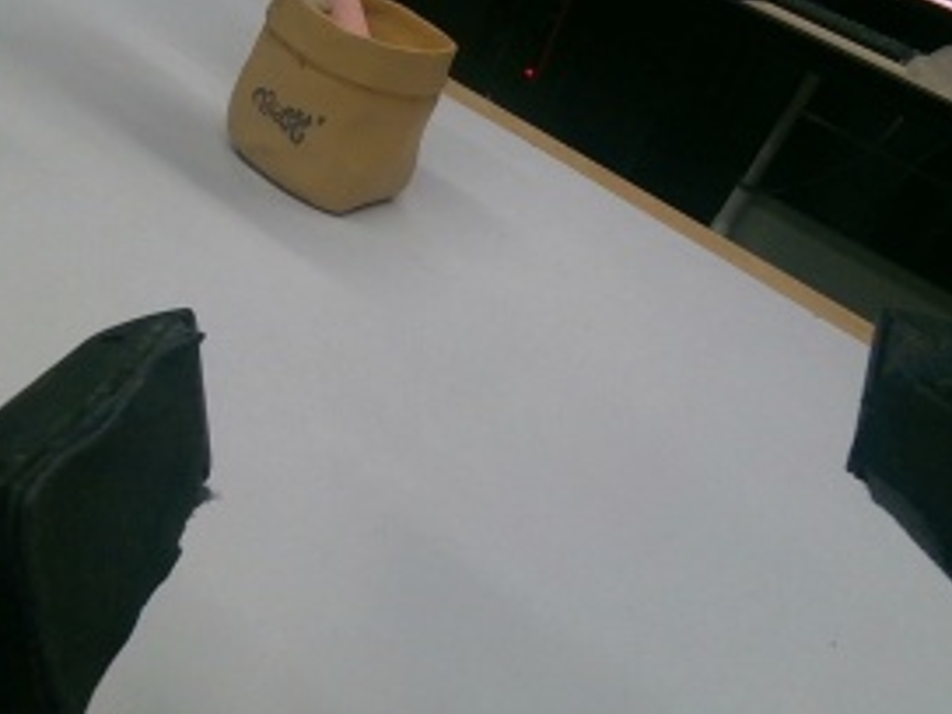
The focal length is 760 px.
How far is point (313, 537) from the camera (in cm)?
18.8
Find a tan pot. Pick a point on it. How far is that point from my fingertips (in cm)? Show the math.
Where the fingertips would meet: pixel (527, 338), depth ≈ 11.2 cm
Tan pot: pixel (337, 92), depth ≈ 29.6 cm
Ahead = object depth − fingertip depth = 29.6 − 11.2 = 18.4 cm
Right of the fingertips ≈ -5.9 cm
Down from the fingertips ≈ -8.5 cm
Distance = √(ahead² + right² + down²) = √(18.4² + (-5.9)² + (-8.5)²) = 21.1 cm
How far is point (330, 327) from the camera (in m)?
0.26
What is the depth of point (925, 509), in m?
0.08
